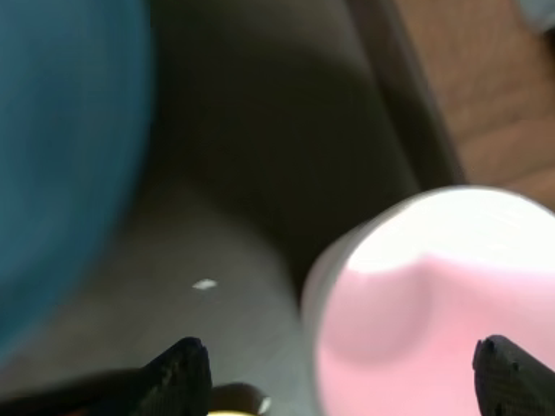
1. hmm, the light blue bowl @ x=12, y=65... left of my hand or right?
Left
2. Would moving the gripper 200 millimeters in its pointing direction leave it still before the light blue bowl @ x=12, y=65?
No
